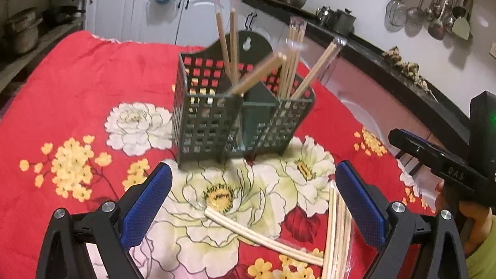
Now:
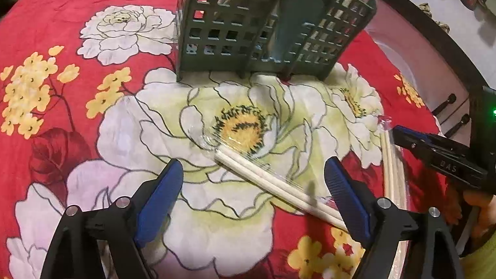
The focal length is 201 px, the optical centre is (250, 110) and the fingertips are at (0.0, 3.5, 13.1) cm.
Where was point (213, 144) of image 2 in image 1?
[203, 206]
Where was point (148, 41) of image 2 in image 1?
[155, 139]
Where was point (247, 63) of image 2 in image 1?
[222, 153]
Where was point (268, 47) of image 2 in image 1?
[236, 141]
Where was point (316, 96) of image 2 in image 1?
[271, 171]
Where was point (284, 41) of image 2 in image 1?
[248, 135]
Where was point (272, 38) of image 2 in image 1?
[238, 135]
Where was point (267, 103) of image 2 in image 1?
[235, 180]
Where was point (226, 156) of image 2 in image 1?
[210, 213]
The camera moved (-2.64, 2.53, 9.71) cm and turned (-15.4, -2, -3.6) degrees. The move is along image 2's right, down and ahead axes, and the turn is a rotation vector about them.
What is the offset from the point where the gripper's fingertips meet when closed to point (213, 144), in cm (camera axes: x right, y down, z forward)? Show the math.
In image 1: (203, 206)
Lens distortion: too large to triangulate
Estimated depth ≈ 12.5 cm
Right of the camera = (x - centre x) * depth / focal length = (213 - 250) * 12.5 / 201 = -2.3 cm
Down from the camera = (y - centre y) * depth / focal length = (144 - 110) * 12.5 / 201 = 2.1 cm
From the fingertips = (right, down, depth) - fingertips = (-2.3, 2.1, 12.5) - (0.0, 3.5, 13.1) = (-2.3, -1.4, -0.6) cm
Between the fingers? maybe
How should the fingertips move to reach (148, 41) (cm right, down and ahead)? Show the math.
In image 1: (155, 139)
Lens distortion: too large to triangulate
Estimated depth ≈ 16.1 cm
Right of the camera ≈ -9.5 cm
Down from the camera ≈ -6.4 cm
From the fingertips = (right, down, depth) - fingertips = (-9.5, -6.4, 16.1) - (0.0, 3.5, 13.1) = (-9.5, -9.9, 3.0) cm
Between the fingers? no
